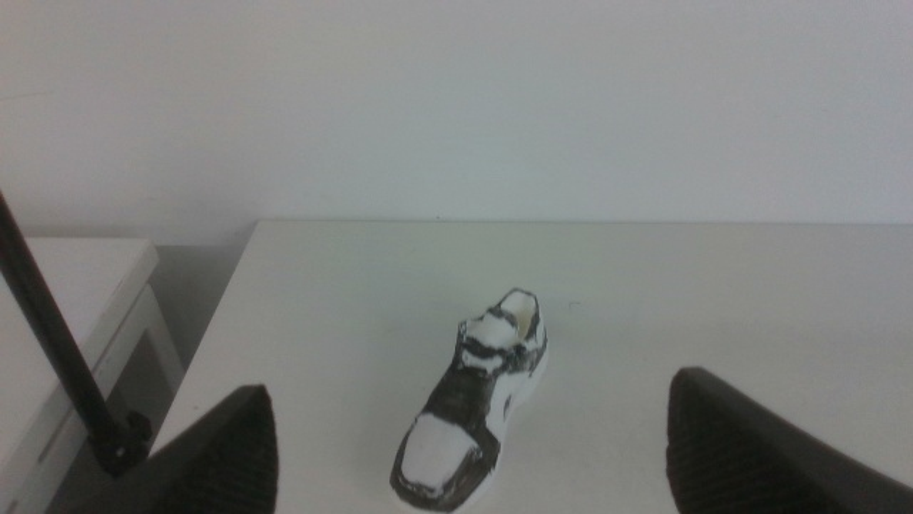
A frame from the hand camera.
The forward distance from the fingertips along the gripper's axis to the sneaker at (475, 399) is 8.5 inches.
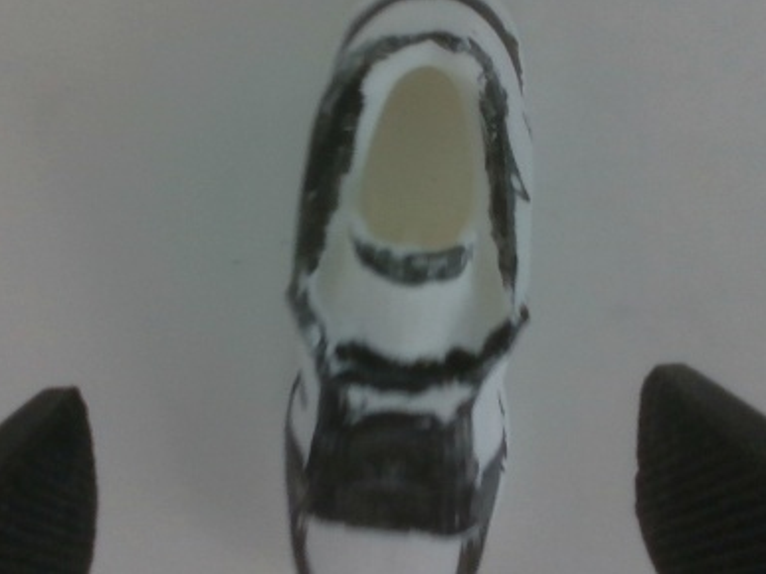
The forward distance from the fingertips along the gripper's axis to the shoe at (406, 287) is 2.4 inches.
